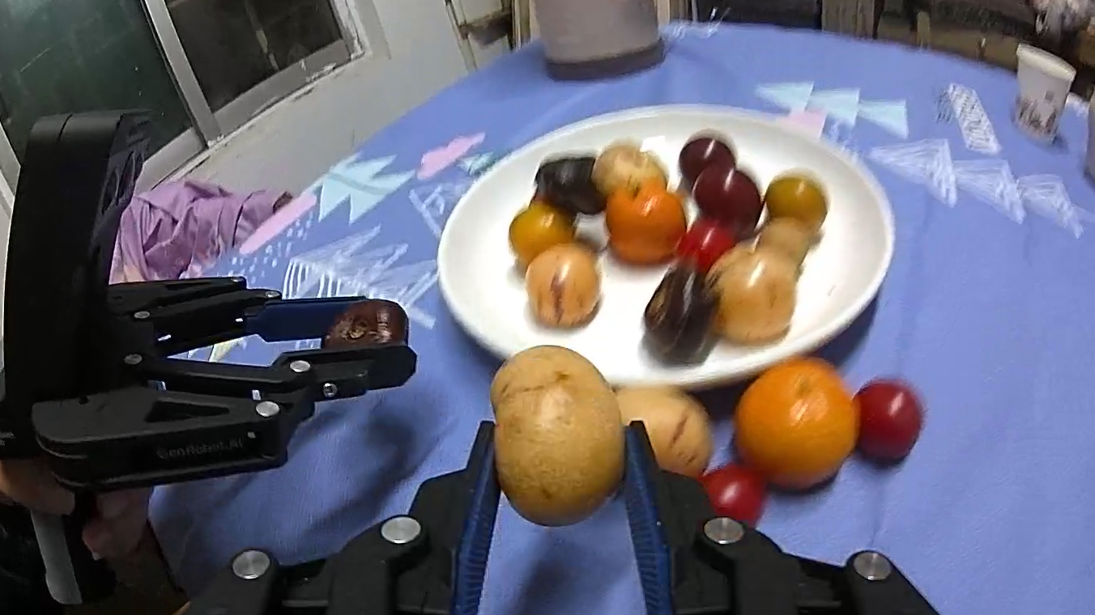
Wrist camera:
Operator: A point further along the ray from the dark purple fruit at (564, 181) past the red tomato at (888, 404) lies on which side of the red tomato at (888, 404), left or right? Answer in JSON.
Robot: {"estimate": "right"}
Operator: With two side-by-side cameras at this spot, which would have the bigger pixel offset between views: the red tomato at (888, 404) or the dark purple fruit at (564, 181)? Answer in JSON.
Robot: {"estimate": "the red tomato"}
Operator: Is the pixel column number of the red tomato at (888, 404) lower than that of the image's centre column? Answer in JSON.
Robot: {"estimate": "no"}
